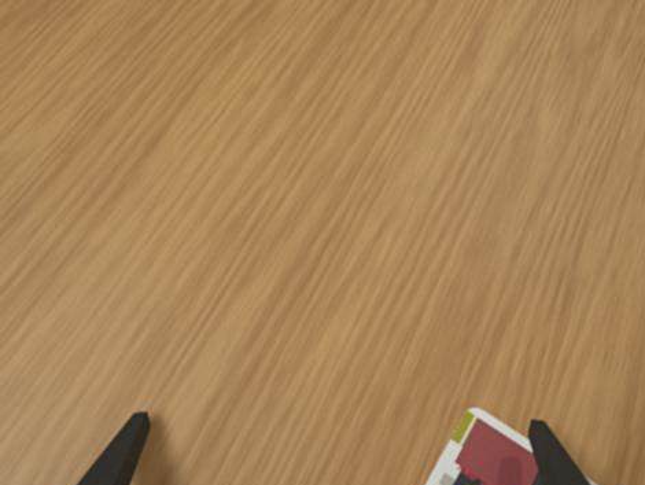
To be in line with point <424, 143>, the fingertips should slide 1 in to the right.
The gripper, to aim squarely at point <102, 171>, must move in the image up.
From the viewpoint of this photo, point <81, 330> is 5 in away.
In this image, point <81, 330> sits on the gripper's left.
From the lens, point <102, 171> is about 6 in away.
